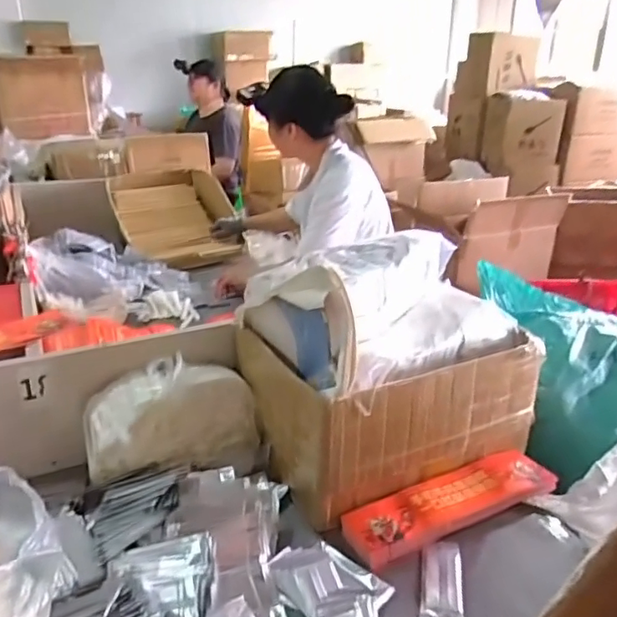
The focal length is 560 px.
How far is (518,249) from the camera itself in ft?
7.142

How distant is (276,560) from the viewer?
70.1 centimetres

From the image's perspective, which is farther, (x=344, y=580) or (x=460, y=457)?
(x=460, y=457)

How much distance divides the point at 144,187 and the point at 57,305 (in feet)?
3.045

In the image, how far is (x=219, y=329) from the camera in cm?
103.0

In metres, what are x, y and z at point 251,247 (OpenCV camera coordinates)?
(-0.223, -0.239, 2.189)

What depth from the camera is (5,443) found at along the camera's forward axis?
862 millimetres

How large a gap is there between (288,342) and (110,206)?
4.265 ft

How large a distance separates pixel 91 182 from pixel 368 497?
155.4 centimetres

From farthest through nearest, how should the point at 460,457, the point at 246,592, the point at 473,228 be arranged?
the point at 473,228 > the point at 460,457 > the point at 246,592

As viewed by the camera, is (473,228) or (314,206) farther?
(473,228)

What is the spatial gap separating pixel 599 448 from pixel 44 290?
1.231 m

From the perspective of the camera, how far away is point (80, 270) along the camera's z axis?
4.799ft

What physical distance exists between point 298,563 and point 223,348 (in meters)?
0.424

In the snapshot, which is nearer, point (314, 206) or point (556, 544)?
point (556, 544)

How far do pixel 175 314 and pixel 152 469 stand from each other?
2.223 feet

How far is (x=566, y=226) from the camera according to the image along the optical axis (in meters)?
2.312

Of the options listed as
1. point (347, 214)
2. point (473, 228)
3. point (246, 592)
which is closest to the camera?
point (246, 592)

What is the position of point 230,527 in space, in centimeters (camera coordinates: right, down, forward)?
(-10.6, 29.8, 76.5)

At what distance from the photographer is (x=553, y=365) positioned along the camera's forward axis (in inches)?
40.15

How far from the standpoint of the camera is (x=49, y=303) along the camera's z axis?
1.342m

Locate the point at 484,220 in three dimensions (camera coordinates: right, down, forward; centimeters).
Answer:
(62.4, -31.3, 199.1)

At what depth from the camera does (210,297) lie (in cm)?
158.2
